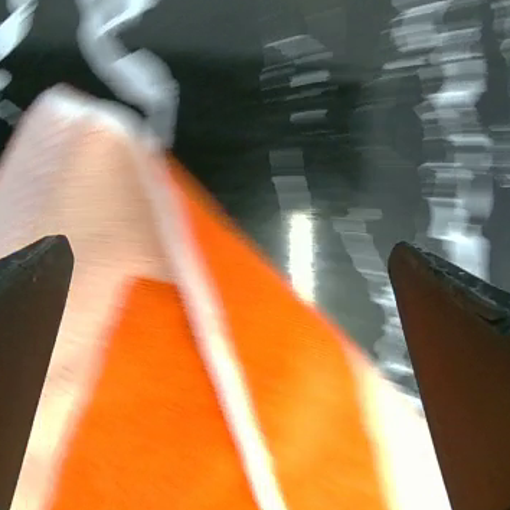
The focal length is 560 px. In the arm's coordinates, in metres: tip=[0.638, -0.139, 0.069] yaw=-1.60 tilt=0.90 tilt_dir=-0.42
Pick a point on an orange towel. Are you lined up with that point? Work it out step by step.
Orange towel: pixel (203, 396)
Spot straight below the gripper: (183, 234)
Offset right in the image ≈ 0.008 m
Offset up in the image ≈ -0.056 m
Image right, in the arm's axes = (cos(yaw), sin(yaw)) = (cos(-1.60), sin(-1.60)) = (-0.029, -1.000)
Image up, in the arm's axes = (-sin(yaw), cos(yaw)) = (1.000, -0.029)
Move = offset right × image right + offset up × image up = 0.008 × (-0.029, -1.000) + (-0.056) × (1.000, -0.029) = (-0.056, -0.006) m
New position = tip + move = (0.638, -0.139) + (-0.056, -0.006) = (0.582, -0.145) m
Distance to move = √((-0.056)² + (-0.006)²) = 0.056 m
Lined up (within 0.02 m)? 0.056 ≥ 0.02, so no
